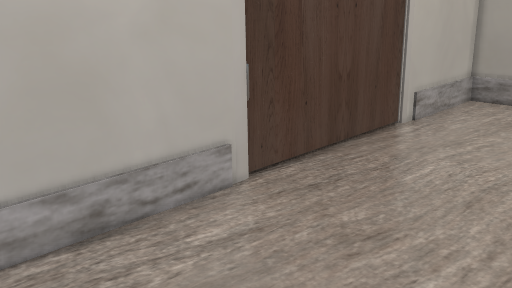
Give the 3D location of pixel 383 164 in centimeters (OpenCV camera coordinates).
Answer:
(35.7, 5.7, 134.6)

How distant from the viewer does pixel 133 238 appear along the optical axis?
0.940 meters

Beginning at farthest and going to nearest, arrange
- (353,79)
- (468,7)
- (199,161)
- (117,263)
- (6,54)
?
1. (468,7)
2. (353,79)
3. (199,161)
4. (117,263)
5. (6,54)

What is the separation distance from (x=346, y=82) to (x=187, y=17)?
0.658 m

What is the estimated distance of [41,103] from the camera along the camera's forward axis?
0.841 metres

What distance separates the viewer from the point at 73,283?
2.591 ft

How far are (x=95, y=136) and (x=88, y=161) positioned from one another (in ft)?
0.164

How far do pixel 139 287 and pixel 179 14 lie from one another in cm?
55.6

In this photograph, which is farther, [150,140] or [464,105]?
[464,105]

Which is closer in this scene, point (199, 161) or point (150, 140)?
point (150, 140)

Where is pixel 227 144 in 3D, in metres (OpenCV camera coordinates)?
(-0.069, 0.001, 1.169)

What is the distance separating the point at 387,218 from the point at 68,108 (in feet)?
2.200

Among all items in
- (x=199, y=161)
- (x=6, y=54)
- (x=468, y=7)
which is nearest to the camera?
(x=6, y=54)

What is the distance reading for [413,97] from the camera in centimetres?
181.9

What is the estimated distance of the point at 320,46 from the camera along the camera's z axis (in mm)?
1389

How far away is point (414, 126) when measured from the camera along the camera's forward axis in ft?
5.746

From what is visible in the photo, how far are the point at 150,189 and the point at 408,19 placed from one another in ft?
3.774

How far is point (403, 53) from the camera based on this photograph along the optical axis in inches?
68.17

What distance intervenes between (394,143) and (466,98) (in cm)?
81.3

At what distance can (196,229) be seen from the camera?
0.973 m

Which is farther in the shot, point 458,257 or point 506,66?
point 506,66

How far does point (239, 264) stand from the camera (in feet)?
2.754

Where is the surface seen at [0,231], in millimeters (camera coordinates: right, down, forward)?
(-437, 150, 821)
